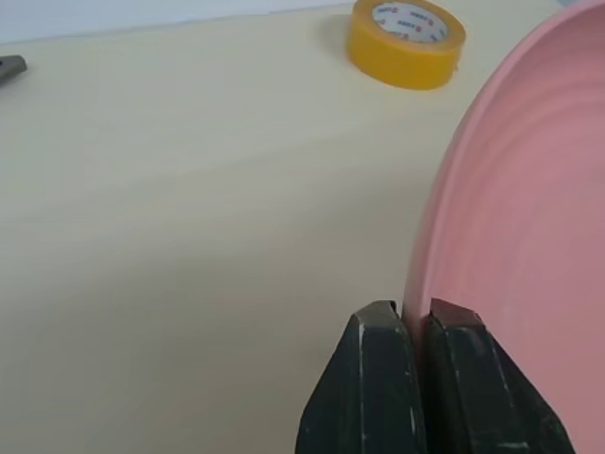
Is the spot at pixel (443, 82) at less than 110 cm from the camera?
Yes.
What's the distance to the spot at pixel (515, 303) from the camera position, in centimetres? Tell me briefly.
The camera is 12.5 cm from the spot at pixel (515, 303).
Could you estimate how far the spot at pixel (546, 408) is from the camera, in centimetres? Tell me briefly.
Estimated at 6.5 cm.
